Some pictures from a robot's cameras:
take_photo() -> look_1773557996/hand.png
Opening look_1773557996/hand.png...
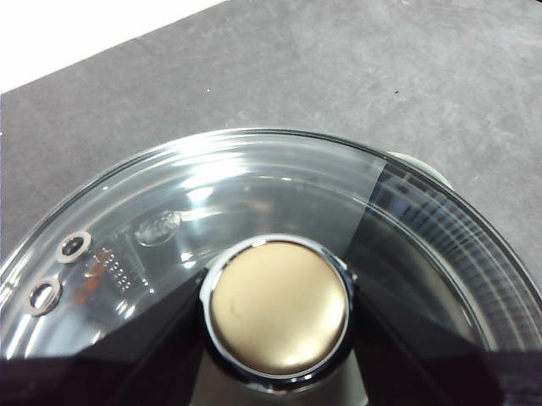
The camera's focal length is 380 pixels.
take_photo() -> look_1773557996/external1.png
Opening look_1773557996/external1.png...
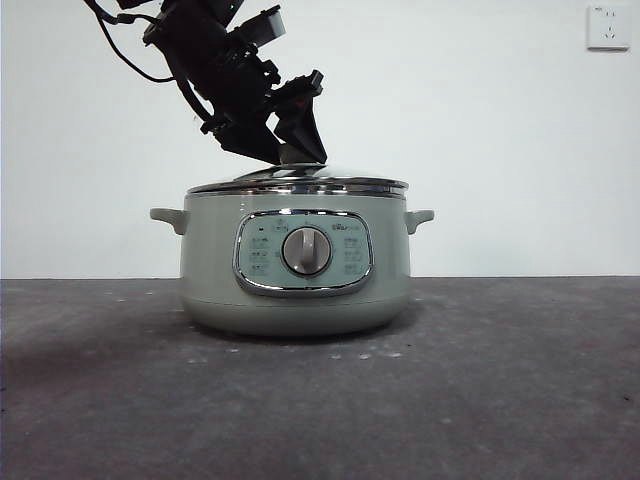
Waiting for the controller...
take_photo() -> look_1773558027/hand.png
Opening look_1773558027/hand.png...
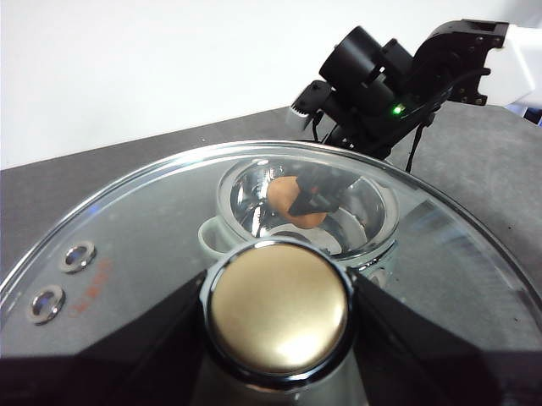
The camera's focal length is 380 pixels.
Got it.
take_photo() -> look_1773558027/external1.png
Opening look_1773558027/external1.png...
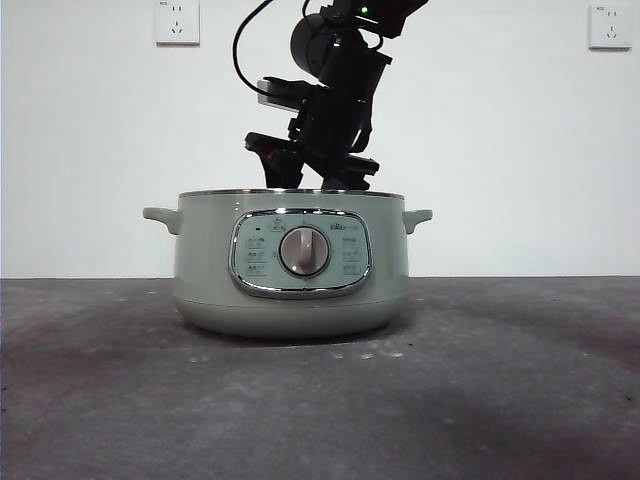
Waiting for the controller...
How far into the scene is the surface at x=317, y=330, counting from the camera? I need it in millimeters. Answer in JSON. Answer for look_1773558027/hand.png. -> {"result_mm": 96}
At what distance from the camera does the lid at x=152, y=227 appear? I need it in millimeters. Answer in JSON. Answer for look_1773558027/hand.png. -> {"result_mm": 186}
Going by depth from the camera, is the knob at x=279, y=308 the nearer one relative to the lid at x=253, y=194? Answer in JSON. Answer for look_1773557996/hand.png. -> {"result": true}
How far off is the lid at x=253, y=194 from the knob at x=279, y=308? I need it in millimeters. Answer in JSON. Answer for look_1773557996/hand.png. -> {"result_mm": 103}
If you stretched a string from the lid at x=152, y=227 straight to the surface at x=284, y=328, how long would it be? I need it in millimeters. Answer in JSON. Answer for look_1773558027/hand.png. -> {"result_mm": 112}
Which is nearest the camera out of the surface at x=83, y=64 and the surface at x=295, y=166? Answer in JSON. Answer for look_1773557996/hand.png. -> {"result": "surface at x=295, y=166"}
